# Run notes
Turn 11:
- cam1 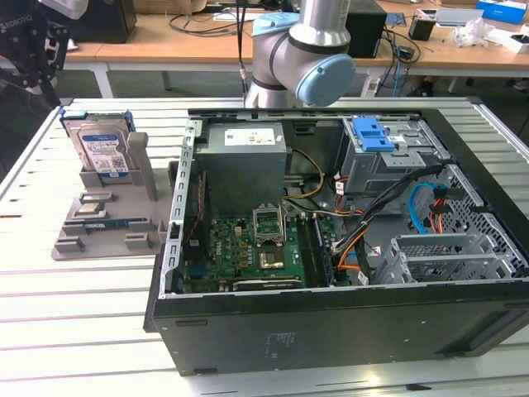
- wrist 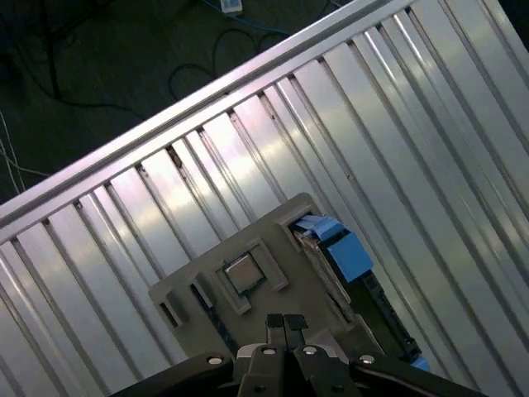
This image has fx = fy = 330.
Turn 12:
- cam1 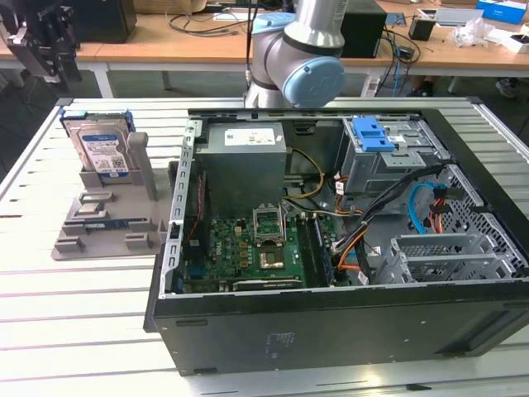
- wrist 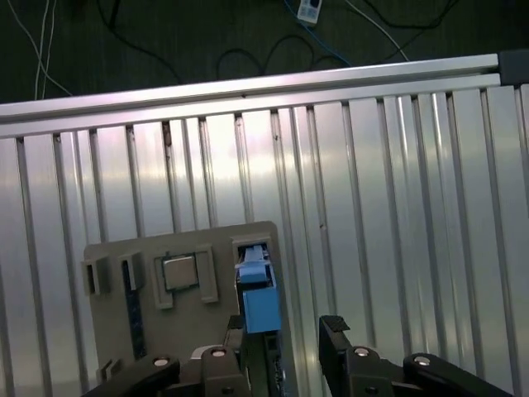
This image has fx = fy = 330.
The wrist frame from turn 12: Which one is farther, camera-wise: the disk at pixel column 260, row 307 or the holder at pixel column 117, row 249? The holder
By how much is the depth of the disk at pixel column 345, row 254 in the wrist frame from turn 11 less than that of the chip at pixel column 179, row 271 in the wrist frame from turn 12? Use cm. 12.9 centimetres
